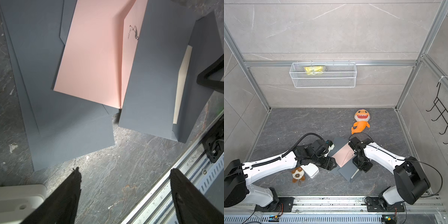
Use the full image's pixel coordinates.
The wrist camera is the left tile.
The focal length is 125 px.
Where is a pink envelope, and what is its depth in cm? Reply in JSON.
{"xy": [90, 58], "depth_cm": 17.9}
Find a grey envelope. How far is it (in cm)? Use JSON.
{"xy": [156, 77], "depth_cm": 22.5}
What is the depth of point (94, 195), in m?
0.195
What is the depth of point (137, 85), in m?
0.213
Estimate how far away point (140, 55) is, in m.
0.213
